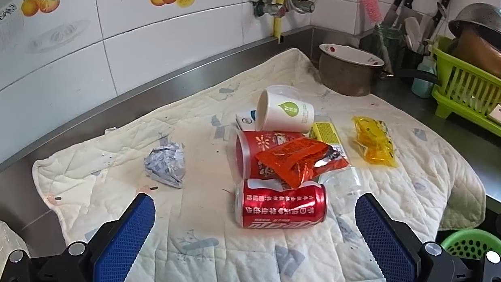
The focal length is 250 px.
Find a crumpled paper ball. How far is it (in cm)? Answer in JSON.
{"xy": [166, 165], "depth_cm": 35.7}
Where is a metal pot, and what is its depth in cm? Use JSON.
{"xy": [348, 70], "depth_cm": 57.7}
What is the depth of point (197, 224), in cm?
32.5
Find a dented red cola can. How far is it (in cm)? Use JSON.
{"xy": [283, 205], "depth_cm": 29.0}
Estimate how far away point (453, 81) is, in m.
0.481
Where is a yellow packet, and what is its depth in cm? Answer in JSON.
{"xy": [374, 139], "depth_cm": 40.9}
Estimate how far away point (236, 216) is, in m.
0.330
